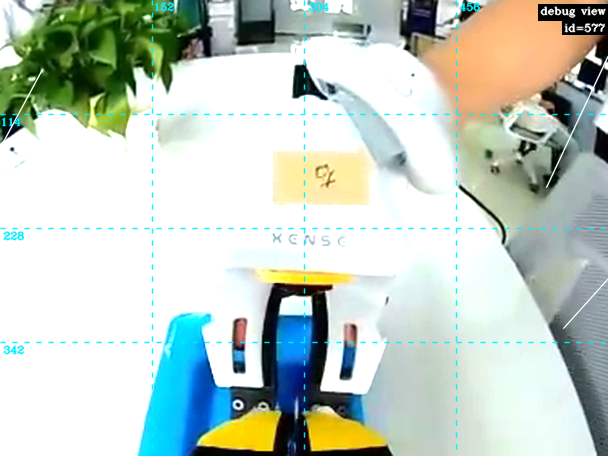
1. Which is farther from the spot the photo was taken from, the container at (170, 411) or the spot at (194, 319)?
the spot at (194, 319)
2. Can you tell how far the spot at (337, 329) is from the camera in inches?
roughly 5.8 inches
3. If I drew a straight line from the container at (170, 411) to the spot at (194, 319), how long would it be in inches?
roughly 2.5 inches
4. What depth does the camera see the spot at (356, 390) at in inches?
roughly 5.8 inches
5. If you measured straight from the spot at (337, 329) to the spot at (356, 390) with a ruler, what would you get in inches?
roughly 1.3 inches
